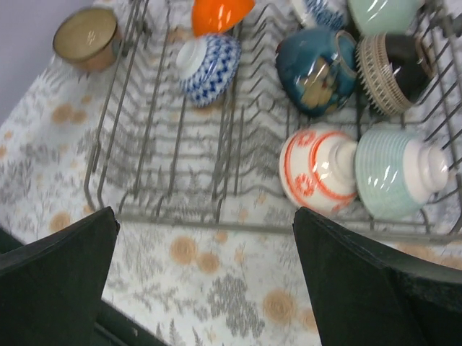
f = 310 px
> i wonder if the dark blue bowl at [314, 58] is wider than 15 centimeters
No.
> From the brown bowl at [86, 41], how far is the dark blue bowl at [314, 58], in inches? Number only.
17.4
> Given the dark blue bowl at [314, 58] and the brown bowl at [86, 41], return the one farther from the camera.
brown bowl
